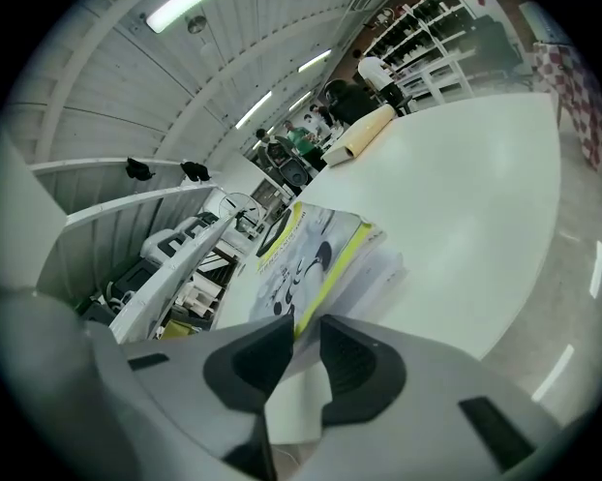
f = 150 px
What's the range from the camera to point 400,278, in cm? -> 8.9 cm
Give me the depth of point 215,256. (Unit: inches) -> 162.2 in
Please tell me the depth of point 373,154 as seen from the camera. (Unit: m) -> 0.257 m
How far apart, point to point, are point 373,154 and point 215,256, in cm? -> 479.8 cm
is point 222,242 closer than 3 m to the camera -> yes
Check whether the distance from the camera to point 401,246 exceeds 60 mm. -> yes
